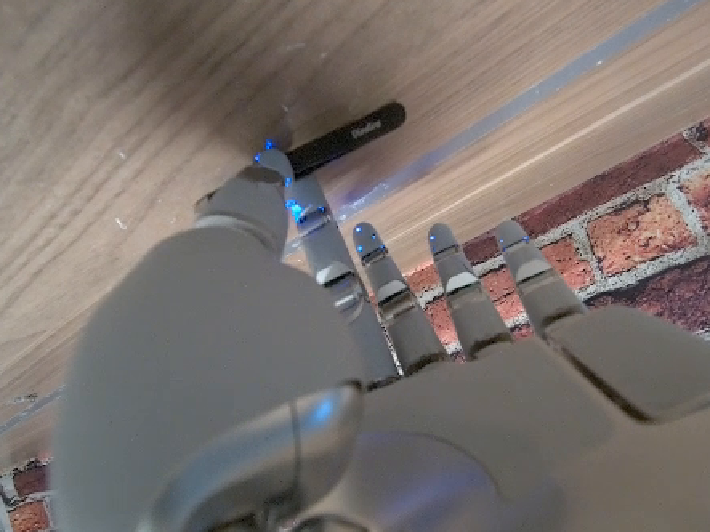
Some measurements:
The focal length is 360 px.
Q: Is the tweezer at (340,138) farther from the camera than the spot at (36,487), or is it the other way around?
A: spot at (36,487)
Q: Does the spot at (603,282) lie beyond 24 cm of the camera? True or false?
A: true
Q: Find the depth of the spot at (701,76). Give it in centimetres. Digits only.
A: 22.9
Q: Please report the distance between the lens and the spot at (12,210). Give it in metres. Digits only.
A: 0.123
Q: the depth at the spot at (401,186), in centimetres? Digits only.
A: 21.6
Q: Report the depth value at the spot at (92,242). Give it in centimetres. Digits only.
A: 15.6
